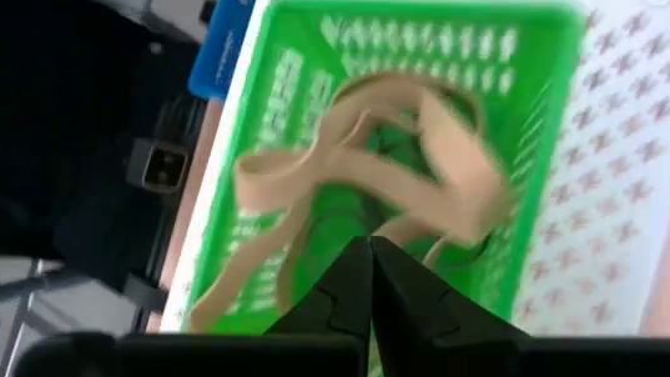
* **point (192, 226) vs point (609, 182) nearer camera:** point (609, 182)
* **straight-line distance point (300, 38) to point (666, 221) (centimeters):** 18.7
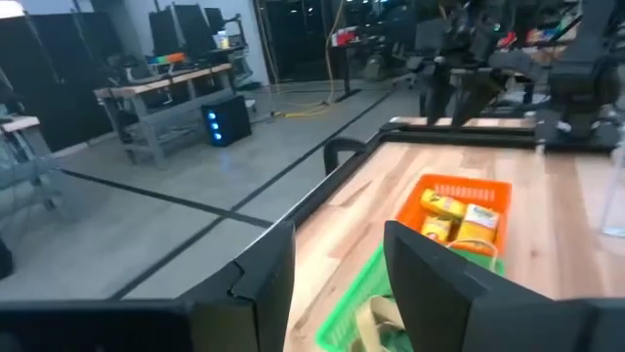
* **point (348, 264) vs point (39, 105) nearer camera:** point (348, 264)
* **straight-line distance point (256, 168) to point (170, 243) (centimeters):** 114.9
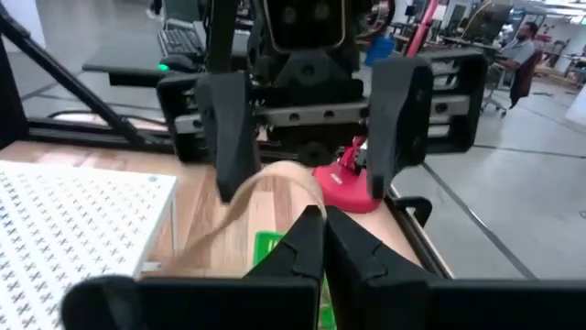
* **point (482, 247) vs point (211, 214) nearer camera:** point (211, 214)
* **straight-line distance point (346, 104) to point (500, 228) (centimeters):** 249.6
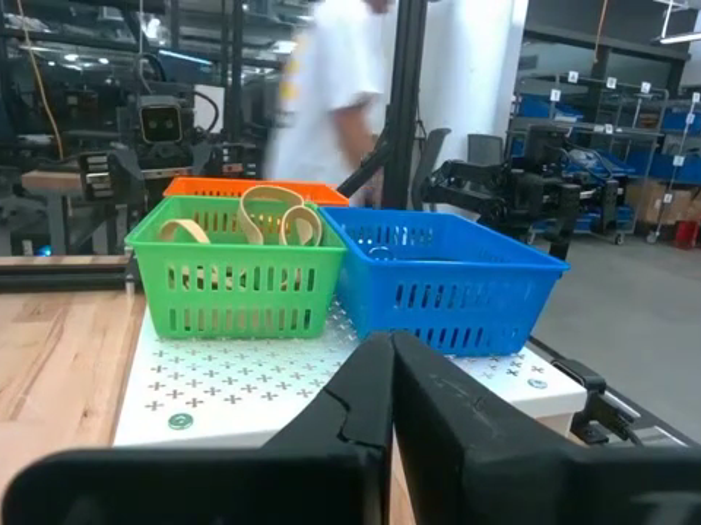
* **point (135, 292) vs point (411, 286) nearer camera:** point (411, 286)
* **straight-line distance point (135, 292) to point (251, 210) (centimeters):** 40.7
